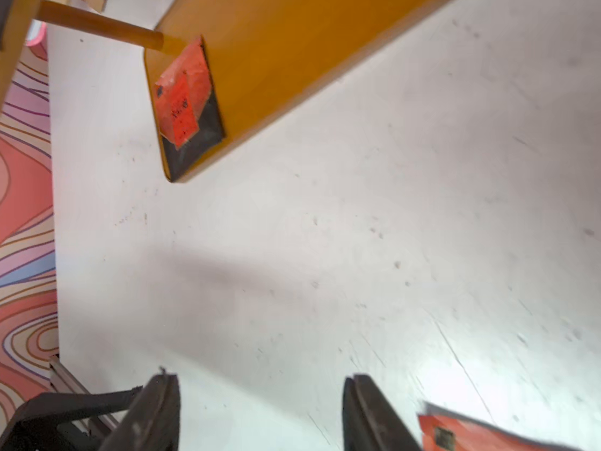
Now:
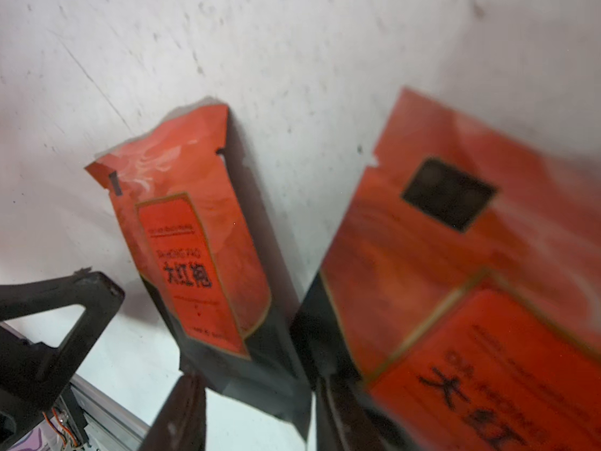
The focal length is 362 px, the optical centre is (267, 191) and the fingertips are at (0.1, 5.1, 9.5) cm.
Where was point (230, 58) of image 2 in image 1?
out of view
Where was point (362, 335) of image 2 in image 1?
out of view
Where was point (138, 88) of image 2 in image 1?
[527, 407]
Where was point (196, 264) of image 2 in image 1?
out of view
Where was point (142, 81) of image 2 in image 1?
[536, 407]
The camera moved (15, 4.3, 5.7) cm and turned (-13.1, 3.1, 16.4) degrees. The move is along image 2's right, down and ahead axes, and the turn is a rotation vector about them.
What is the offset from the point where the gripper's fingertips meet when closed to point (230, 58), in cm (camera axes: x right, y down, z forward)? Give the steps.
Match in image 1: out of view, so can't triangulate
Estimated depth ≈ 8.1 cm
Right of the camera ≈ -0.8 cm
Down from the camera ≈ -2.8 cm
From the fingertips = (right, down, depth) − fingertips = (-0.8, -2.8, 8.1) − (0.1, 5.1, 9.5) = (-0.9, -7.9, -1.4) cm
If I closed now, would that point be between the fingertips? no
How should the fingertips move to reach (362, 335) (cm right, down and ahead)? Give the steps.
Match in image 1: out of view, so can't triangulate
Estimated depth ≈ 8.2 cm
Right of the camera ≈ 2.2 cm
Down from the camera ≈ 3.1 cm
From the fingertips = (right, down, depth) − fingertips = (2.2, 3.1, 8.2) − (0.1, 5.1, 9.5) = (2.1, -2.0, -1.3) cm
If I closed now, would that point be between the fingertips? no
